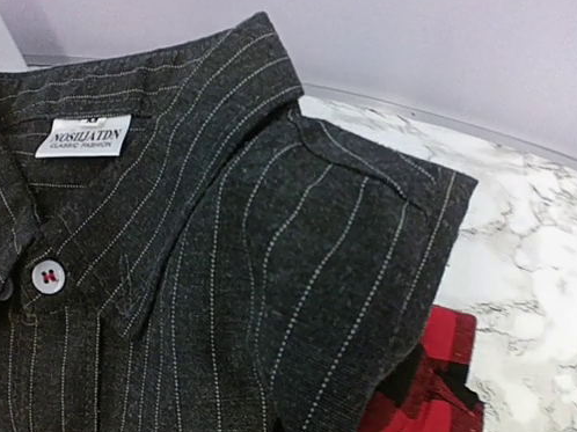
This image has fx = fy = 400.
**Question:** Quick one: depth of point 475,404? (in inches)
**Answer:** ~8.3 in.

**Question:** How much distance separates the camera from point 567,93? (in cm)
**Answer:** ~33.1 cm.

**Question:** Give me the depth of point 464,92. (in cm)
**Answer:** ~39.2 cm.

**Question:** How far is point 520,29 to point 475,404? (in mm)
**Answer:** ~318 mm.

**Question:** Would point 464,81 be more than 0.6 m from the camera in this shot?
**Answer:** No.

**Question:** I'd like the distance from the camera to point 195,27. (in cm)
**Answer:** ~43.4 cm.

